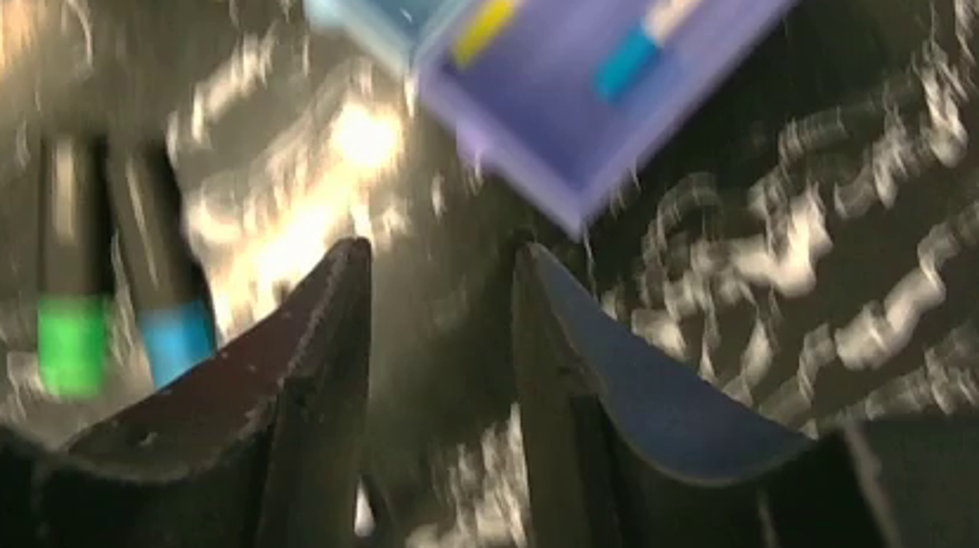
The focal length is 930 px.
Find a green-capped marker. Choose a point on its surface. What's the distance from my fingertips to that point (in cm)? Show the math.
Where the fingertips would meet: at (435, 260), depth ≈ 14.9 cm
Green-capped marker: at (76, 284), depth ≈ 37.7 cm
Ahead = object depth - fingertip depth = 37.7 - 14.9 = 22.8 cm
Right of the fingertips ≈ -15.0 cm
Down from the fingertips ≈ 4.0 cm
Straight-line distance = √(ahead² + right² + down²) = √(22.8² + (-15.0)² + 4.0²) = 27.6 cm
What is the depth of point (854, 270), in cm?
38.5
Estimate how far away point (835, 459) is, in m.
0.034
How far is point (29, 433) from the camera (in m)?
0.405
